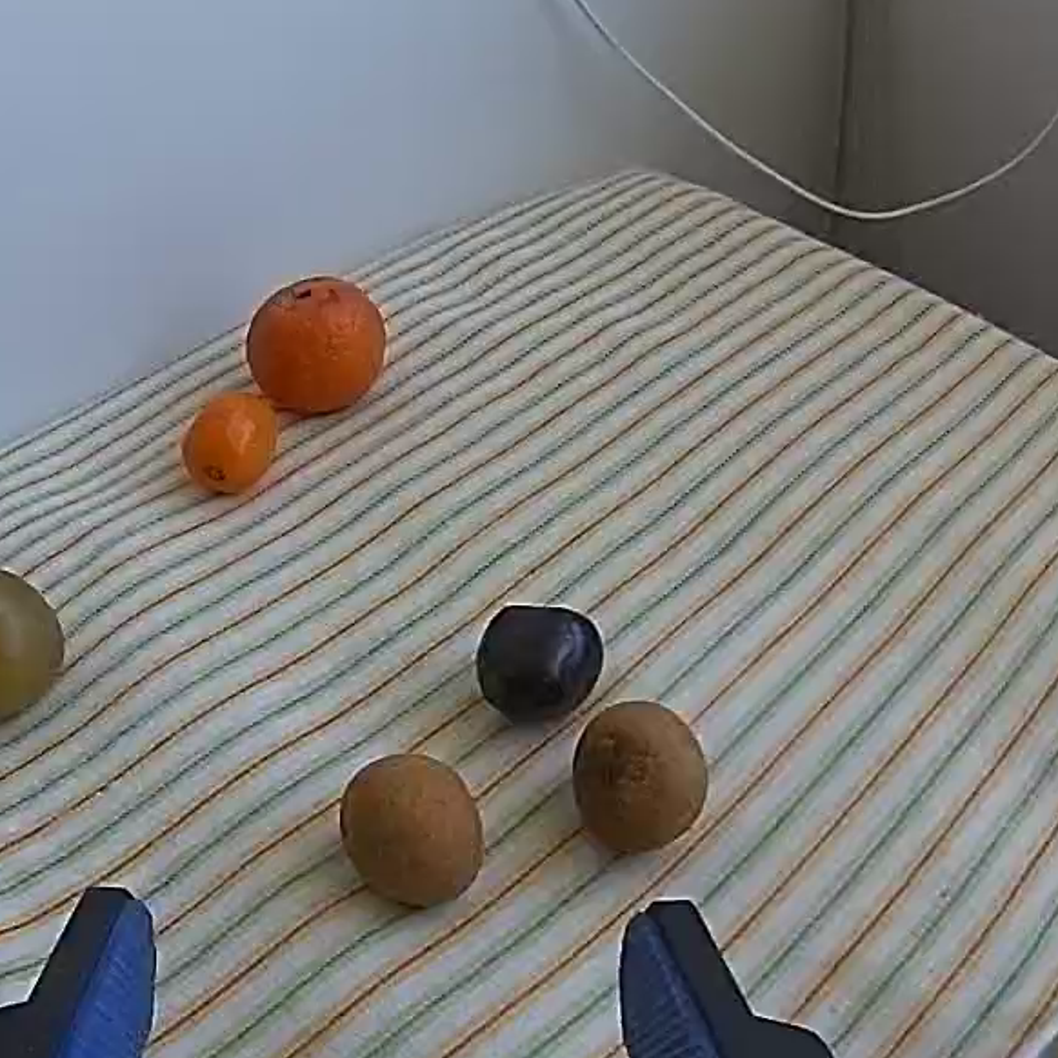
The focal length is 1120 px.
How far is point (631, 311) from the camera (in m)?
0.327
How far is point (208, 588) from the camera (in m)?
0.268
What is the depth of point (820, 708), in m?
0.223
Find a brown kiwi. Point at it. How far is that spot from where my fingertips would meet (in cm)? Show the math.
Where the fingertips would meet: at (391, 946), depth ≈ 12.9 cm
Brown kiwi: at (637, 764), depth ≈ 19.5 cm
Ahead = object depth - fingertip depth = 19.5 - 12.9 = 6.6 cm
Right of the fingertips ≈ 4.4 cm
Down from the fingertips ≈ -1.4 cm
Total distance = √(ahead² + right² + down²) = √(6.6² + 4.4² + (-1.4)²) = 8.1 cm
